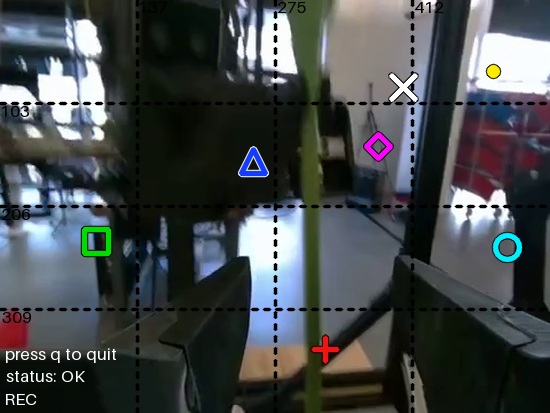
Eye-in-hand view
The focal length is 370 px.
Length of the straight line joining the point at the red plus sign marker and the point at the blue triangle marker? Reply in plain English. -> The estimated distance from the point at the blue triangle marker to the point at the red plus sign marker is 0.54 m.
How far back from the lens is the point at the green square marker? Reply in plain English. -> Looking through the camera, the point at the green square marker is about 2.55 m away.
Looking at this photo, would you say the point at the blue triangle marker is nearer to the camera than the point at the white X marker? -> yes
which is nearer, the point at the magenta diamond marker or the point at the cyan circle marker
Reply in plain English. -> Of the point at the cyan circle marker and the point at the magenta diamond marker, the one nearer the lens is the point at the cyan circle marker.
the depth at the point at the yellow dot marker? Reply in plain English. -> The point at the yellow dot marker has a depth from the camera of 4.68 m.
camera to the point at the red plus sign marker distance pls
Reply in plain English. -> From the lens, the point at the red plus sign marker is about 0.61 m away.
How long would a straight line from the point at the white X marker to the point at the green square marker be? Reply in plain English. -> A straight line from the point at the white X marker to the point at the green square marker would be 4.13 m long.
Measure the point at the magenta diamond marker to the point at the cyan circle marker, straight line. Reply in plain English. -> Measured in 3D, the distance from the point at the magenta diamond marker to the point at the cyan circle marker is 2.05 m.
